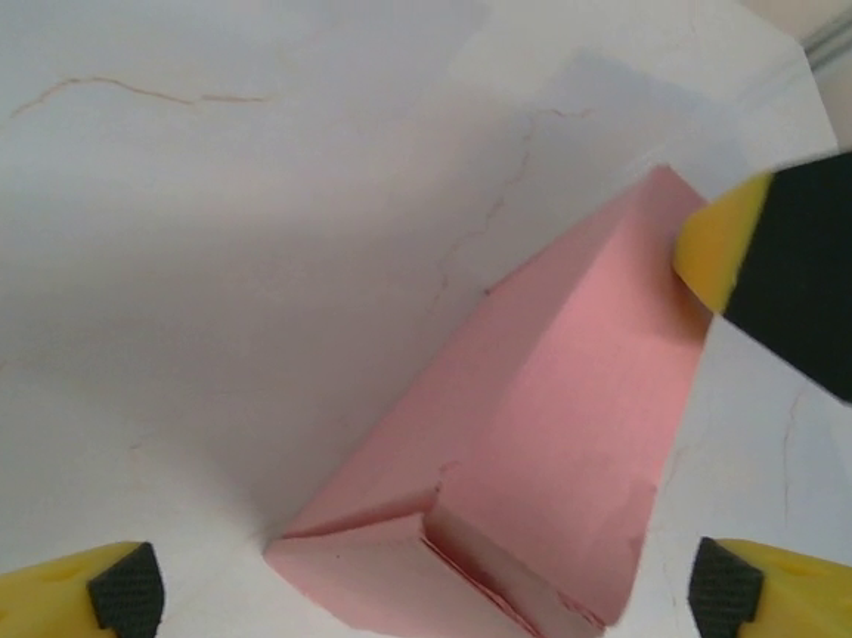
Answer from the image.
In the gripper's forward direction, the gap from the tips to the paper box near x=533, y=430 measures 0.032 metres.
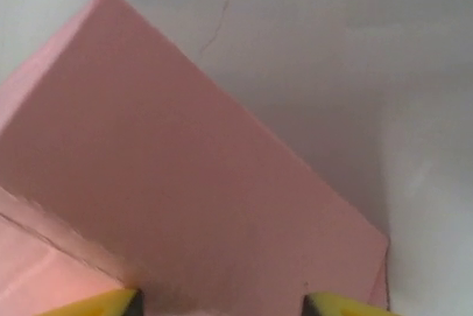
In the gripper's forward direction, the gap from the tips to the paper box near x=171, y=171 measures 0.009 metres.
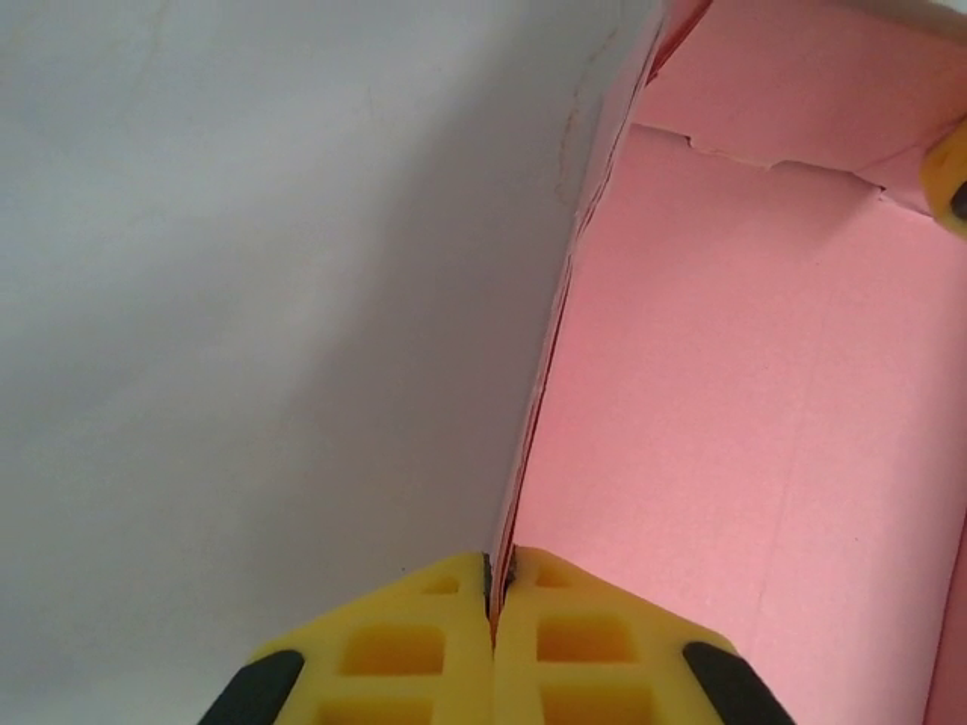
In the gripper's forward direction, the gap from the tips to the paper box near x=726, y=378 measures 0.037 metres.
